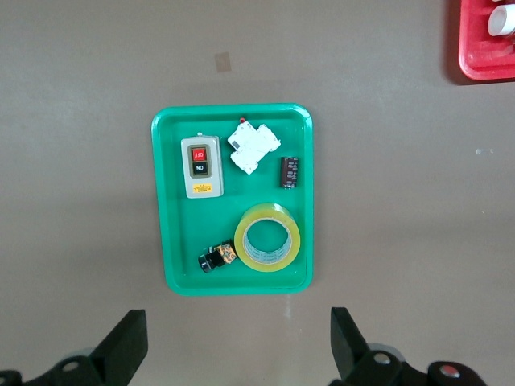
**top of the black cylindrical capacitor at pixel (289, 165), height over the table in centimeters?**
Its top is 2.6 cm up.

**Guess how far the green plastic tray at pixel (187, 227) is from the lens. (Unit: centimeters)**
It's roughly 56.9 cm from the lens.

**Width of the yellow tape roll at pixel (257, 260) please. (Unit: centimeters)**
My estimate is 11.0 cm.

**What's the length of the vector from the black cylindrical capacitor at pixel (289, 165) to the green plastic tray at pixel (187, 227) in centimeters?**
They're about 21.6 cm apart.

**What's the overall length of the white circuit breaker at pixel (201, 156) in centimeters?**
Maybe 10.1 cm.

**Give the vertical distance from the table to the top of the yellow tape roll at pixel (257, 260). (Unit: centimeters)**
It reaches 5.0 cm.

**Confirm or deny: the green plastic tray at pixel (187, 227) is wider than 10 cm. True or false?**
True.

